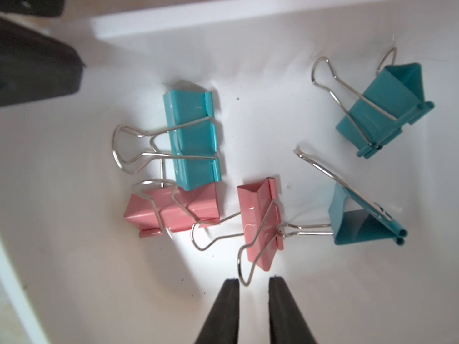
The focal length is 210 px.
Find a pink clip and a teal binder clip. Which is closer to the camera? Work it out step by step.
Pink clip: at (256, 194), depth ≈ 13.1 cm
Teal binder clip: at (392, 103), depth ≈ 10.7 cm
Compare the depths: 10.7 < 13.1
Closer to the camera: teal binder clip
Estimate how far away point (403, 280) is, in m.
0.144
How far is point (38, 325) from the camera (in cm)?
7.7
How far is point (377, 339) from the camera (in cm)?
11.7
